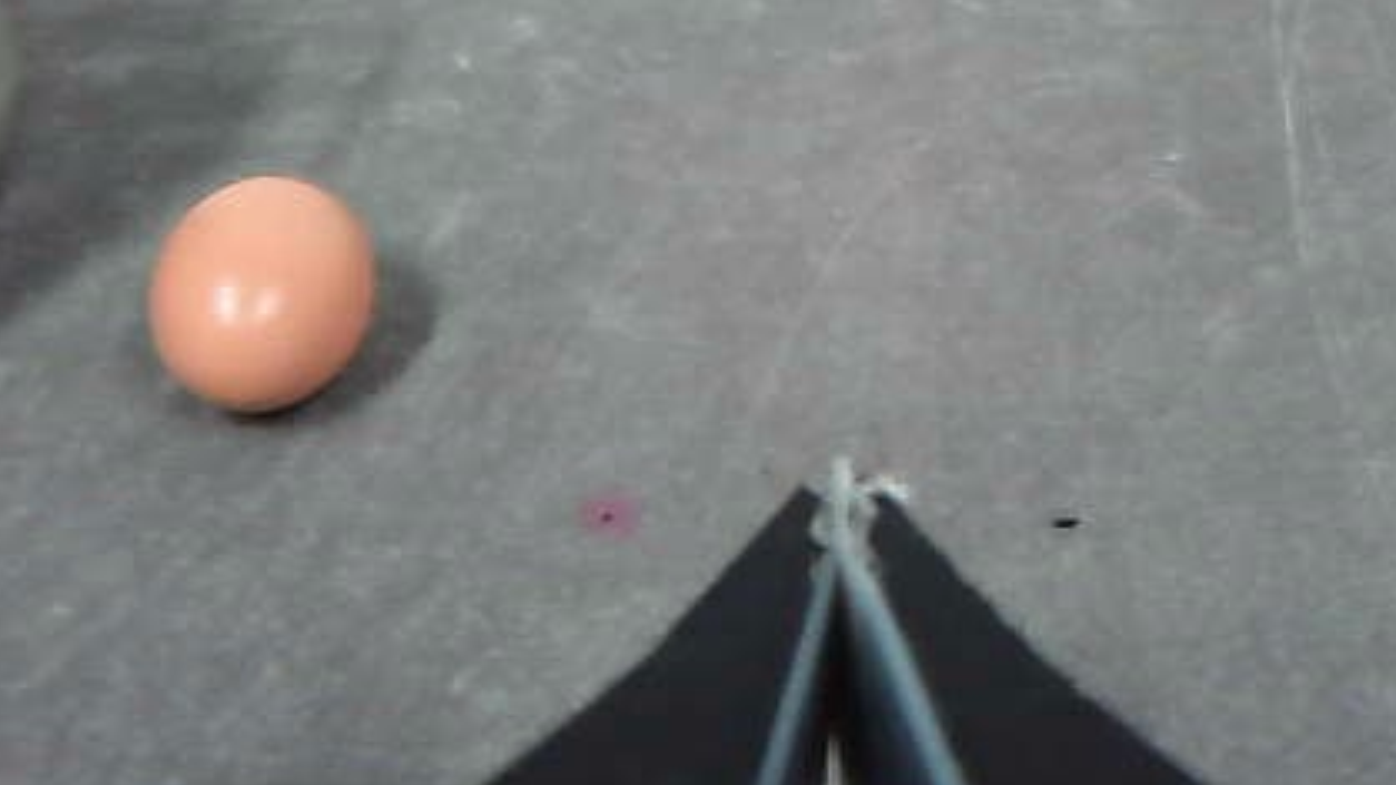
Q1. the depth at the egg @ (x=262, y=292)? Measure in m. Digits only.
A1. 0.301

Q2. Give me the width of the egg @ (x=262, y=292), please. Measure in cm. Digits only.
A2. 4.5

